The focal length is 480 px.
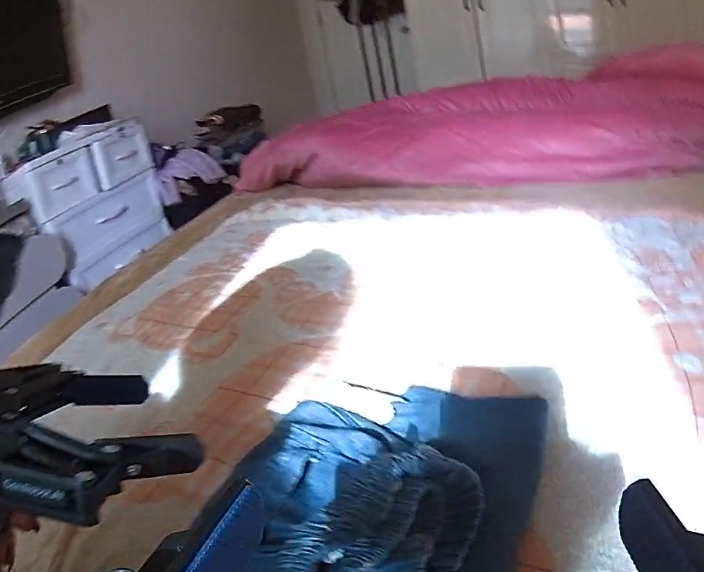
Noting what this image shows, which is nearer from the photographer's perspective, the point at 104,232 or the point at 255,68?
the point at 104,232

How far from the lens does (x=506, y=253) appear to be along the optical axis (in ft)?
1.859

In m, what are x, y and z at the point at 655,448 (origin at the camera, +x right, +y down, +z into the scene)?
(0.194, 0.101, 0.248)

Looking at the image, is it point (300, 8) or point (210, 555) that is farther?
point (300, 8)

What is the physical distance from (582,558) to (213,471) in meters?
0.272

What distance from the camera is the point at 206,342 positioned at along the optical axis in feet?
1.756

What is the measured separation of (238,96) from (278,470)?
2893 millimetres

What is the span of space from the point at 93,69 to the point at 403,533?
2.319m

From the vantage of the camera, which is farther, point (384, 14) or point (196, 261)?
point (384, 14)

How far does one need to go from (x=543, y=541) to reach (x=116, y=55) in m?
2.469

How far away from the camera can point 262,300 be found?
1.958 feet

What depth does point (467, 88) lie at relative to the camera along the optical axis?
1.202 m

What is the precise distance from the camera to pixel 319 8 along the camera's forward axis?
319.5 cm

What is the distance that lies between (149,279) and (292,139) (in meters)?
0.494

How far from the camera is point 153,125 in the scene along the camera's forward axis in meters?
2.176

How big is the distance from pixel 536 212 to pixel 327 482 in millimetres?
570

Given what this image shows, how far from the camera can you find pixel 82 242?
151.4cm

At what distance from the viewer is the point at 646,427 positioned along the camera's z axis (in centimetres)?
26.9

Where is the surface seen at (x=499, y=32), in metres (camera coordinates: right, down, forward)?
(0.754, -1.478, 2.346)

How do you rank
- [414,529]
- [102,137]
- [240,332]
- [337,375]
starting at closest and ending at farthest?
[414,529] < [337,375] < [240,332] < [102,137]

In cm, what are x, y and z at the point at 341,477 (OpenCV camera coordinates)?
(-0.8, 10.3, 24.5)

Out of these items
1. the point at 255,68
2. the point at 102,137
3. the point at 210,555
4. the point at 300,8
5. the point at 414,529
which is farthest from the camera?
the point at 300,8

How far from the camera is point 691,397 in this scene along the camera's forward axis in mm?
278
